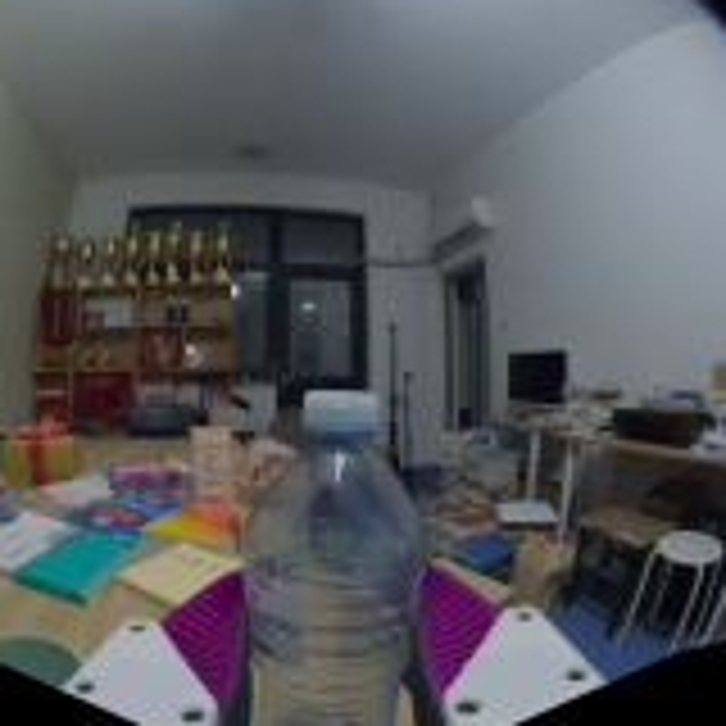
| farther one between the point at [492, 456] and the cluttered worktop at [24, 583] | The point at [492, 456] |
| the point at [533, 215] depth value | 2.61 m |
| measured depth of the point at [510, 378] | 2.88 m |
| the point at [546, 387] depth | 2.49 m |
| viewer distance to the point at [524, 333] | 2.82 m |
| true distance the cluttered worktop at [24, 583] to the point at [492, 456] | 2.21 m |
| viewer distance to the point at [288, 142] | 3.07 m |
| the point at [310, 106] depth | 2.57 m |
